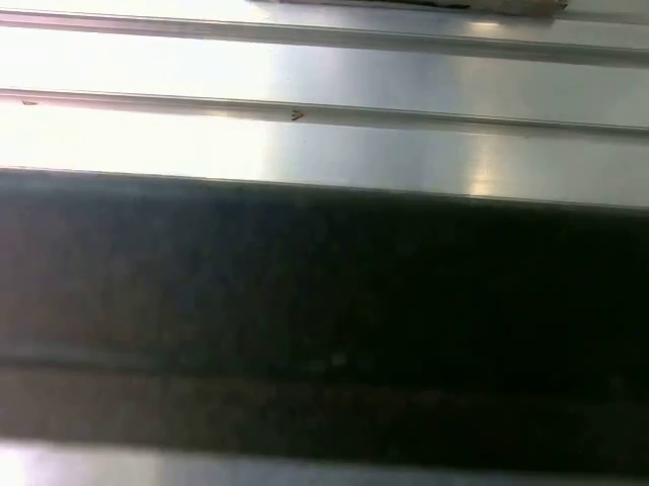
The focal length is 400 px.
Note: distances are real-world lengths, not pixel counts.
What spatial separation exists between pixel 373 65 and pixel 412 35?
0.078 ft

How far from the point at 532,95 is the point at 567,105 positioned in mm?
17

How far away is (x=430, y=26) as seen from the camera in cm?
19.7

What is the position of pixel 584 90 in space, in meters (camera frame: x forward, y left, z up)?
(0.197, -0.130, 0.078)

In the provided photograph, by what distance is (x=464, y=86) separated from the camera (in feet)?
0.647

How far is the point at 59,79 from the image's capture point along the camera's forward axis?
196 mm

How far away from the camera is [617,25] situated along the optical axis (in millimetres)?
198

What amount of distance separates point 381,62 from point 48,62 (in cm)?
16.5

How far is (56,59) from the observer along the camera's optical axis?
0.198 meters

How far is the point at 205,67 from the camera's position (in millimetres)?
197

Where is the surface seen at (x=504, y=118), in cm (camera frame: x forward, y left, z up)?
(19.5, -8.9, 6.3)

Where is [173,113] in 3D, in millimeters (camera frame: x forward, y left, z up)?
(195, 72, 65)

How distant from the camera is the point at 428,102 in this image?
19.6 centimetres

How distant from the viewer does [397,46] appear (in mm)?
199

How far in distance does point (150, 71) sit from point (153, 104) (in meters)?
0.017

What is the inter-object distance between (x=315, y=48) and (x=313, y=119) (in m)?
0.036

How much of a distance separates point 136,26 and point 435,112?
6.09 inches

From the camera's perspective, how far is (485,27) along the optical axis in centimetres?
19.6
